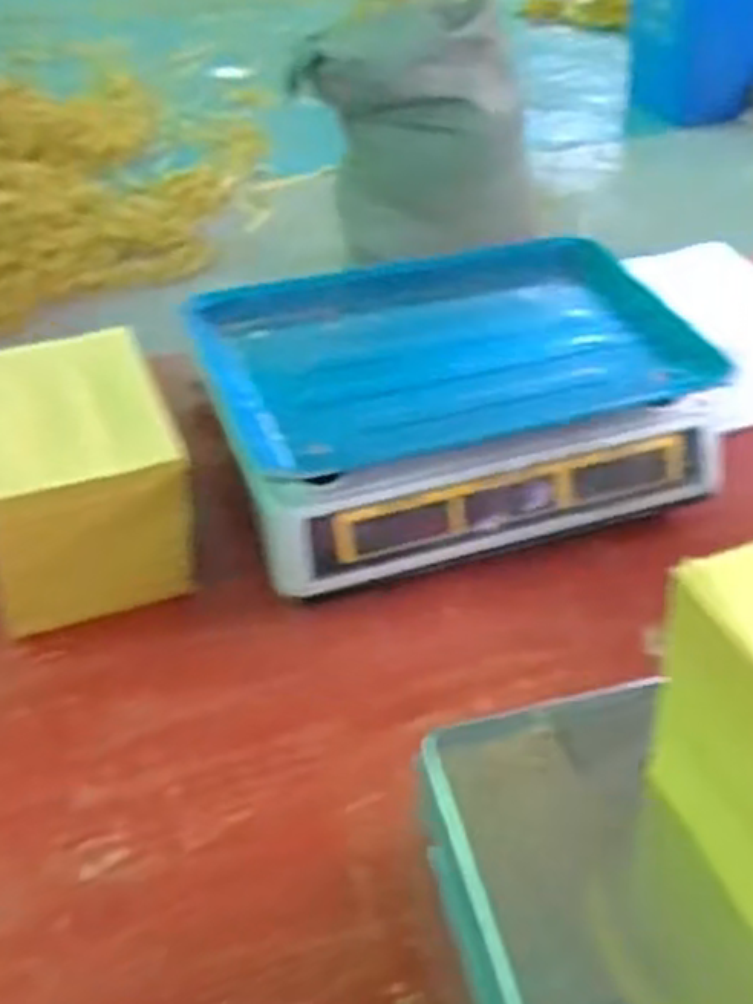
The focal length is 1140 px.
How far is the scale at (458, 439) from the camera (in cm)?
83.0
